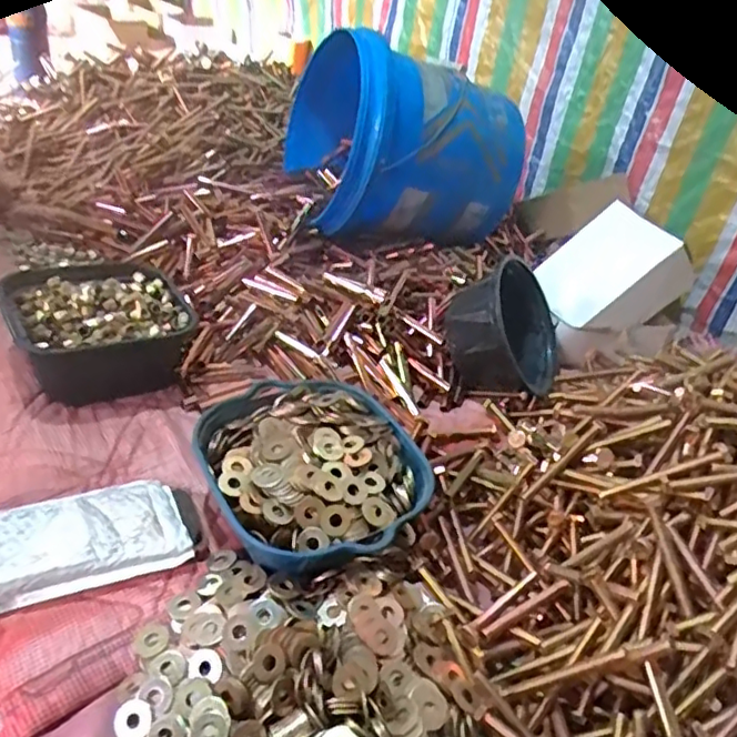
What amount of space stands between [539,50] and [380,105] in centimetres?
51.9

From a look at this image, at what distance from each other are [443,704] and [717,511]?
0.257m

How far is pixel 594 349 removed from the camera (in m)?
0.850

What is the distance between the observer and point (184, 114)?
3.934 feet

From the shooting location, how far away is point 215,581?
0.523 metres

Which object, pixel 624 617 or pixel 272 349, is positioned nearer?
pixel 624 617

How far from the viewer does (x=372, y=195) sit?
855mm

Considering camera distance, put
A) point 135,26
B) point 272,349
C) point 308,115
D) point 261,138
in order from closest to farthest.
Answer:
point 272,349
point 308,115
point 261,138
point 135,26

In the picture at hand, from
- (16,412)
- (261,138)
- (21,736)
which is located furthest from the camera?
(261,138)

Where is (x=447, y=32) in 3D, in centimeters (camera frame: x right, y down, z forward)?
(16.0, -67.7, 132.9)

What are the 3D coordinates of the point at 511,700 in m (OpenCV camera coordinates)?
(0.104, 0.243, 0.482)

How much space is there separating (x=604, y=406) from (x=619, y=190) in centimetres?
59.8

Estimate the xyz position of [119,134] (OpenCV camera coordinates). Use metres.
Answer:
(-0.434, -0.407, 1.148)

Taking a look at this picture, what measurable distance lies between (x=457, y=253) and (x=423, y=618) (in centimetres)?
55.8

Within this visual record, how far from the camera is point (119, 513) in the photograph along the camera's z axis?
0.545 meters

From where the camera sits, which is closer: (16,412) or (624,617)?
(624,617)

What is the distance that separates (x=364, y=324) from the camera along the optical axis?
0.806m

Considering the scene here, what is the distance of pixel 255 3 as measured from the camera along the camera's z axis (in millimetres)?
2080

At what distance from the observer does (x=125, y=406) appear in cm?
65.9

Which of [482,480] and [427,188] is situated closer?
[482,480]

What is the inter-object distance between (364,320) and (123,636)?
0.442 metres

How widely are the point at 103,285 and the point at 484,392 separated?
1.443ft

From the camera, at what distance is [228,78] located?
3.990 ft
